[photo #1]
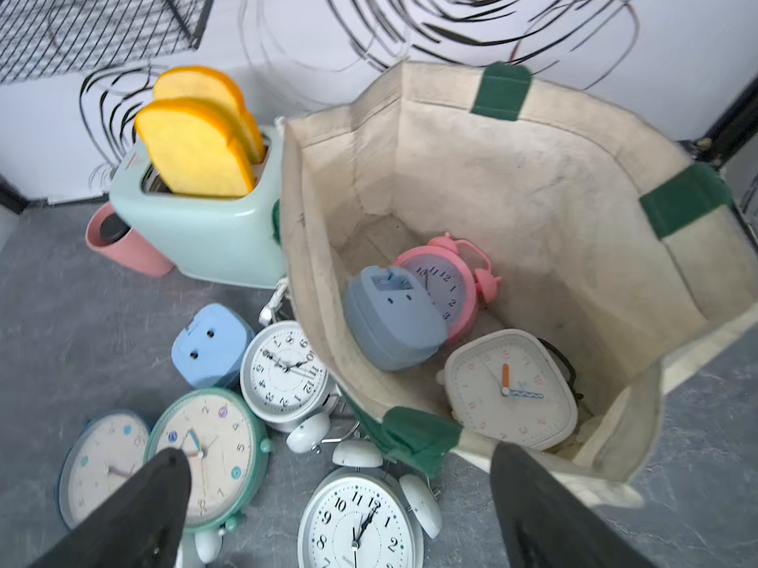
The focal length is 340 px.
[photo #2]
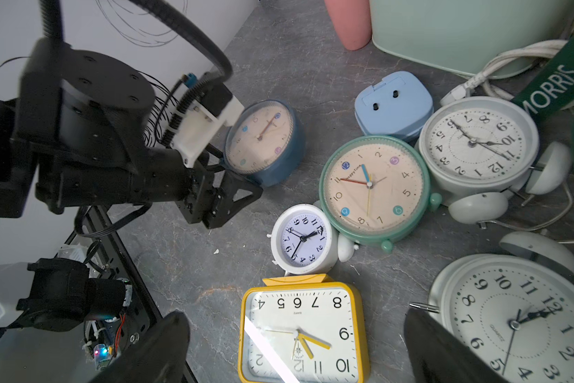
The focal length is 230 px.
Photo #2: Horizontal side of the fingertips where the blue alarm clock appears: right
